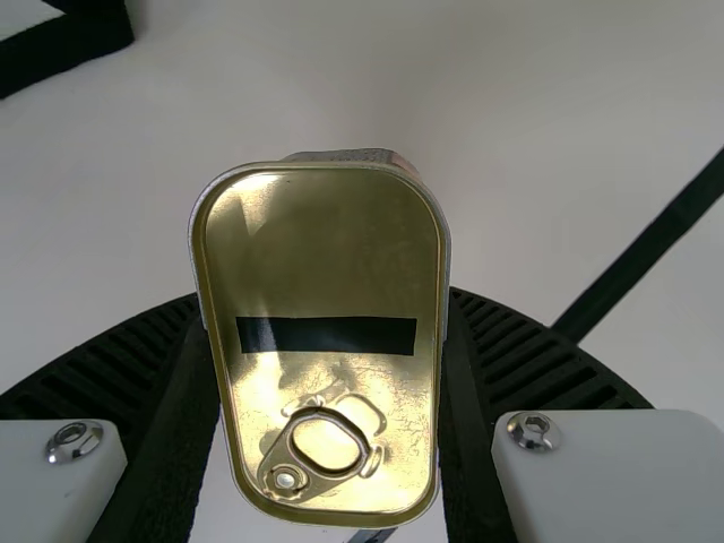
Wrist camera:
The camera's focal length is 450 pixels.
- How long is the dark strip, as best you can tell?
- 3.9 cm
